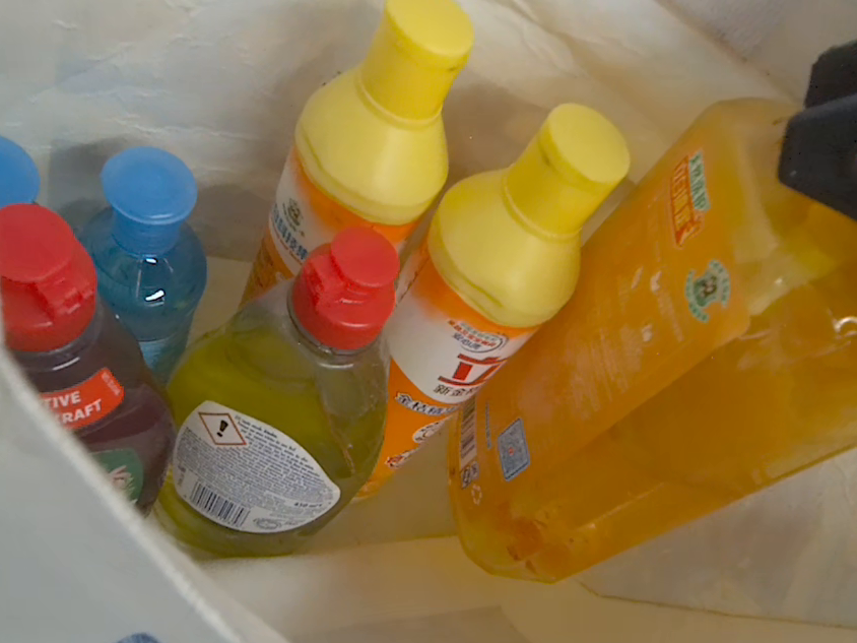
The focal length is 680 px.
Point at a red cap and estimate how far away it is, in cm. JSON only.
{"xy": [346, 284], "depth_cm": 19.4}
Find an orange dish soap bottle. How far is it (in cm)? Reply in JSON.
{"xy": [496, 264], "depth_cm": 21.8}
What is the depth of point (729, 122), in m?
0.19
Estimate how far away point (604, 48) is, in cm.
23.7
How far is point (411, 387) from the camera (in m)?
0.27
